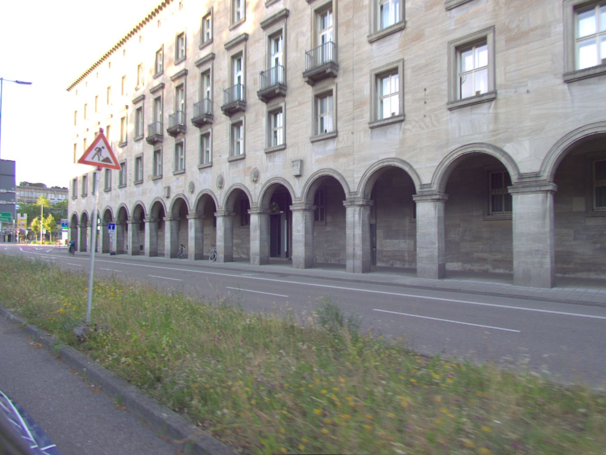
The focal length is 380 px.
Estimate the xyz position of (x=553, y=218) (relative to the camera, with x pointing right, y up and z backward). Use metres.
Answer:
(8.16, 0.27, -12.02)

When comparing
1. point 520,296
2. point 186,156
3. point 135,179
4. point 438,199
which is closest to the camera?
point 520,296

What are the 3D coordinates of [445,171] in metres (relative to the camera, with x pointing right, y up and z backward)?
(5.54, 2.12, -14.43)

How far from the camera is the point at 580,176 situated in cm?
1411

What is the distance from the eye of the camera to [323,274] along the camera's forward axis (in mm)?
17257

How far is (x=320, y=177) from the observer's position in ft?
62.3

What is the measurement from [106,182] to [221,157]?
826 inches

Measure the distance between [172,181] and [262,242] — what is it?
11.6 metres

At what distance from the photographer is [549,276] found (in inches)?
467

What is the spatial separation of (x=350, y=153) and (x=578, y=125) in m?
8.82

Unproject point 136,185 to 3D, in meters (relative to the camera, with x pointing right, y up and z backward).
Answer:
(-14.83, 3.62, -34.26)

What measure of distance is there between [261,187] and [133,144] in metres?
19.0

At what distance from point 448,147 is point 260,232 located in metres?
11.8

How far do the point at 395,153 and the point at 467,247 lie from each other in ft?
17.9

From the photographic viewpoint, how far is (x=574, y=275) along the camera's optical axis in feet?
46.5

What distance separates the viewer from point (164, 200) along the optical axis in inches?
1205

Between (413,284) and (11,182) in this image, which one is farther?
(11,182)

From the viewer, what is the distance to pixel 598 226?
13.7 m

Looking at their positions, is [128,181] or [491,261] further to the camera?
[128,181]

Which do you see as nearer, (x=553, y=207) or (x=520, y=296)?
(x=520, y=296)

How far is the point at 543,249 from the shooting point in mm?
11985

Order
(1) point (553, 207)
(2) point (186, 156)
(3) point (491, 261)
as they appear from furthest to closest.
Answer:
(2) point (186, 156) > (3) point (491, 261) > (1) point (553, 207)

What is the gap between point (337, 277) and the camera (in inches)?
632
